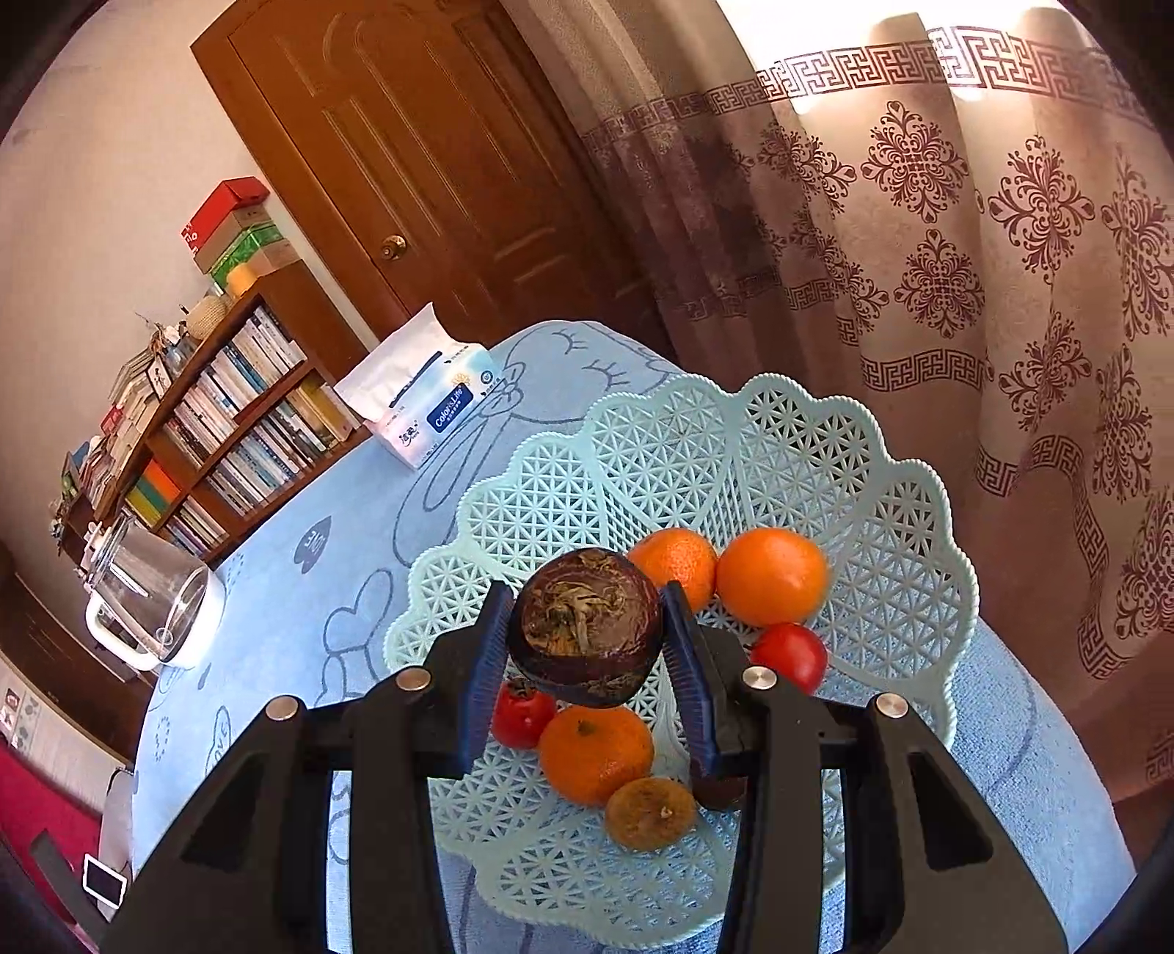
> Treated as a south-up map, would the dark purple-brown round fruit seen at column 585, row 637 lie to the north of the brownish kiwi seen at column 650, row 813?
no
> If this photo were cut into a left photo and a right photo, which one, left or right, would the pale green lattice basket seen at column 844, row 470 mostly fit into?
right
